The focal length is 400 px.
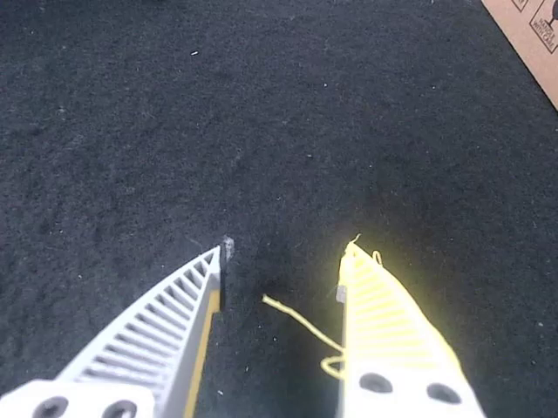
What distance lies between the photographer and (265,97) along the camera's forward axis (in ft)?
0.65

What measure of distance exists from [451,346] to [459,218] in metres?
0.05

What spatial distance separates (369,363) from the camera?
0.266 ft

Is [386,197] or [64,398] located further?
[386,197]

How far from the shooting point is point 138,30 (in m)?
0.22

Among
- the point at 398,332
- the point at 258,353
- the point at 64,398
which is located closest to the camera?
the point at 64,398

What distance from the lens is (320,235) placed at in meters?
0.17

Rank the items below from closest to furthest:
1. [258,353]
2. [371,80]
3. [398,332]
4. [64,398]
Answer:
1. [64,398]
2. [398,332]
3. [258,353]
4. [371,80]

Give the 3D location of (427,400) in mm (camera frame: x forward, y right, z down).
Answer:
(72, 28, 35)

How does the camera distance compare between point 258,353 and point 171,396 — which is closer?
point 171,396

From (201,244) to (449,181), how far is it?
4.38 inches

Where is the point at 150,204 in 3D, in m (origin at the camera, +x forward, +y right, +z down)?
(0.174, -0.053, 0.000)

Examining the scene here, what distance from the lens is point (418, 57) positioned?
0.21 meters

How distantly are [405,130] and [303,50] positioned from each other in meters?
0.07

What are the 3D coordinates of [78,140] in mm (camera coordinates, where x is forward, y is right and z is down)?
(190, -92, -30)

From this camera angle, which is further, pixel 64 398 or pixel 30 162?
pixel 30 162

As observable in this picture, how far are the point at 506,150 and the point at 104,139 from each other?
187 mm

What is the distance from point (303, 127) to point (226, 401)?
0.12 meters

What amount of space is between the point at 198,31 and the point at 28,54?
0.09 m

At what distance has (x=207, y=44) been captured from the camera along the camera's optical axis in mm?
215

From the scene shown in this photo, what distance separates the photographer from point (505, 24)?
208 mm

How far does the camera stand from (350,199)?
173mm

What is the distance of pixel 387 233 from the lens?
0.17m
